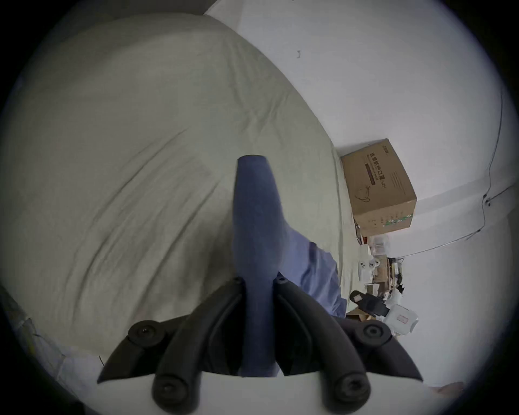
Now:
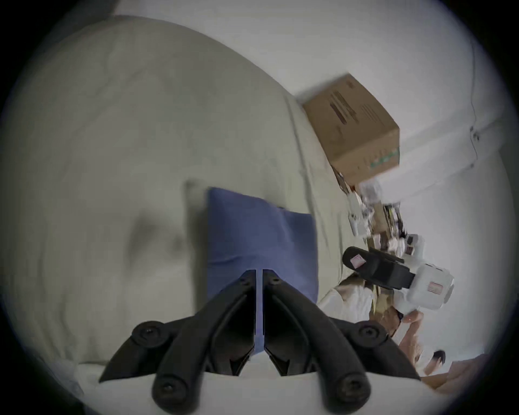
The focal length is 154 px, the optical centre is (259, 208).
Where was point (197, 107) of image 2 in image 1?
[294, 169]
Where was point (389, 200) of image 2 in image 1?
[394, 255]
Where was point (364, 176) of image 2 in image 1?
[378, 232]
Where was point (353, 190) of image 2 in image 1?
[365, 242]
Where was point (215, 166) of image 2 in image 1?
[304, 220]
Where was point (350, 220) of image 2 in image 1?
[359, 267]
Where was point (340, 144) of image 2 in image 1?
[365, 202]
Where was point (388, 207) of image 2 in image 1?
[391, 261]
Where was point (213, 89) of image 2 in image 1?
[299, 149]
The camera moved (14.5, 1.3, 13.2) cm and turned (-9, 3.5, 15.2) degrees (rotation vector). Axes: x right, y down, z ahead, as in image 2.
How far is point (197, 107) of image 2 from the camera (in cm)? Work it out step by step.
Same point in image 1: (294, 169)
Lens distortion: too large to triangulate
Depth ≈ 22.9 cm
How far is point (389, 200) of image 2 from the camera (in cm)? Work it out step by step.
Same point in image 1: (394, 255)
Lens distortion: too large to triangulate
Depth ≈ 208.9 cm
